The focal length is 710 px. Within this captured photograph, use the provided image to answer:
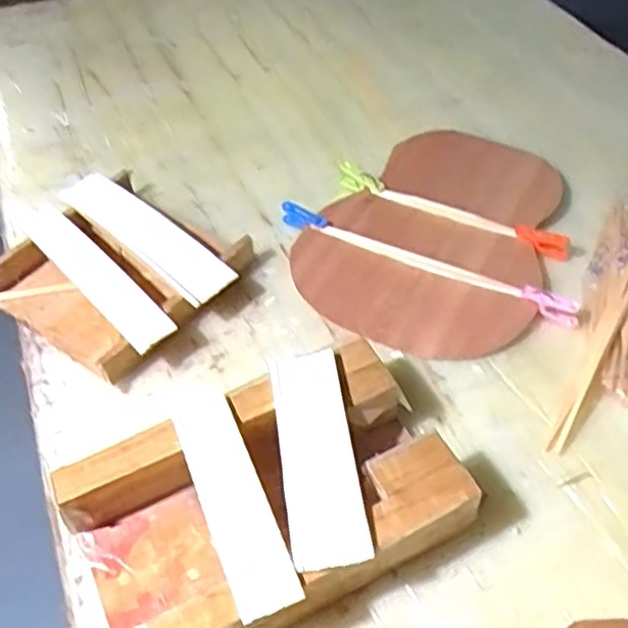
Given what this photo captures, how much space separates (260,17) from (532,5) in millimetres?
402

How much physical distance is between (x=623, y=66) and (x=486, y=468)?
64.3 centimetres

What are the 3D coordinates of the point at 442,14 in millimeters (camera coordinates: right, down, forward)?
(191, -443, 1044)

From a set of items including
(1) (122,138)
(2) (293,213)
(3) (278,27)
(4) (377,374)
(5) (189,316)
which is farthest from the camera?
(3) (278,27)

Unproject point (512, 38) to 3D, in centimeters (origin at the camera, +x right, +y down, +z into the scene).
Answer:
(28.3, -39.3, 100.5)

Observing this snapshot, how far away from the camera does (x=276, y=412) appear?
55.8 cm

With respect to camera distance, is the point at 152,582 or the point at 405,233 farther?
the point at 405,233

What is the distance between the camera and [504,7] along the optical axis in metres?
1.046

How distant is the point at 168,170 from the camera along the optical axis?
2.756 ft

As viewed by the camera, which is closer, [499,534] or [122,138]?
[499,534]

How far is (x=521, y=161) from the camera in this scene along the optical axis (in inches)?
31.00

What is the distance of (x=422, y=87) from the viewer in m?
0.904

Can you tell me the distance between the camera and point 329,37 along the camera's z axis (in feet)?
3.403

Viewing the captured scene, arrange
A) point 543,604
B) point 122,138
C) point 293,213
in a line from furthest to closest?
point 122,138, point 293,213, point 543,604

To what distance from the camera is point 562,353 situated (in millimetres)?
650

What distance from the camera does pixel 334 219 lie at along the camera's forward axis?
749mm

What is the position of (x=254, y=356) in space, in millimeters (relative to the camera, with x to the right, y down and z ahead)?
(-56, 41, 673)

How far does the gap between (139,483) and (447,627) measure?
0.250m

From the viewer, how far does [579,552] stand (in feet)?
1.746

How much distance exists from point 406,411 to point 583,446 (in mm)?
148

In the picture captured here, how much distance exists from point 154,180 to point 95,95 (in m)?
0.182

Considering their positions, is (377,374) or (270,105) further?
(270,105)

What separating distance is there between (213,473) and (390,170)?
388mm
